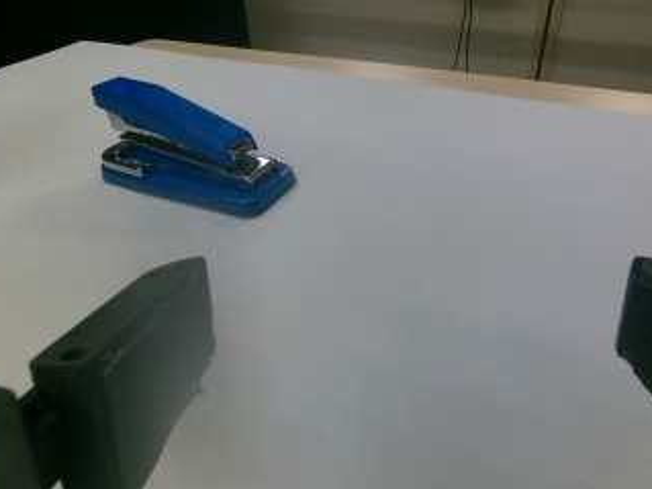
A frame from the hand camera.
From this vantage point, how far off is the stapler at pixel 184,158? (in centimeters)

27.0

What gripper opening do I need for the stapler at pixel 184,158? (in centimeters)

5.7

